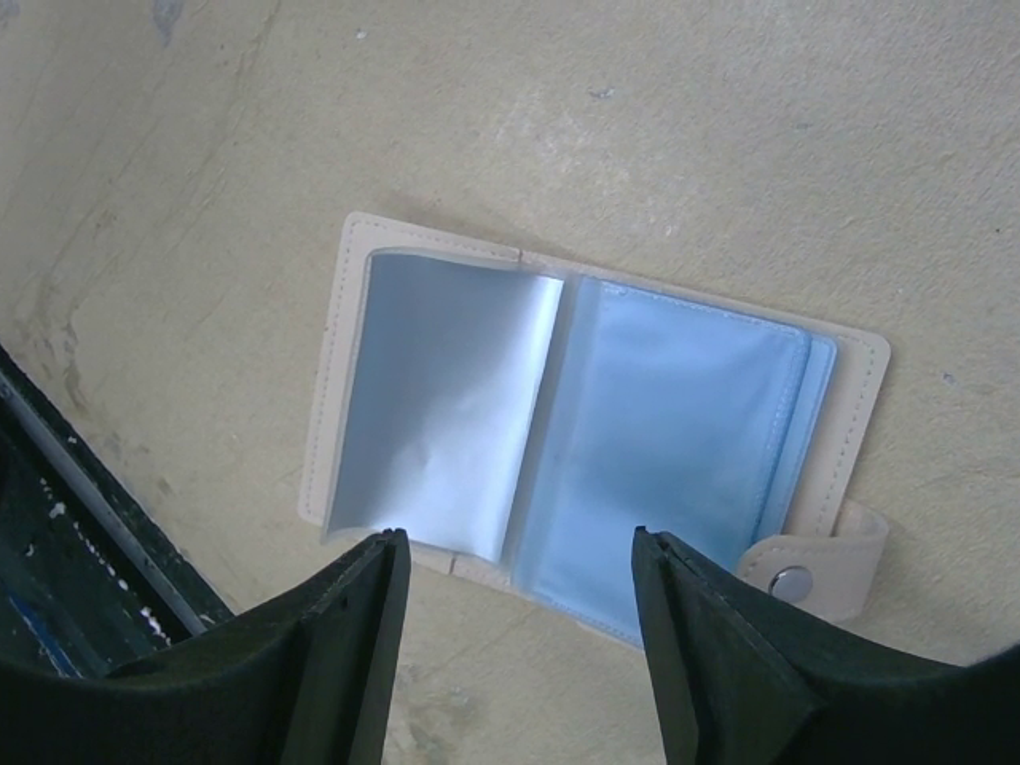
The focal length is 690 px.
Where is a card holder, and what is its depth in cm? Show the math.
Position in the image: (561, 402)
Edge pixels: (563, 609), (638, 281)
Span in the image = √((638 − 563)² + (609 − 281)²) = 336 px
Actual span ≈ 9.8 cm
Distance = focal length × actual span / span in the image = 690 × 9.8 / 336 = 20.1 cm
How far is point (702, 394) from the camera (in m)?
0.182
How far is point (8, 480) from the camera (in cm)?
33.3
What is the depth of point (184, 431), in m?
0.282
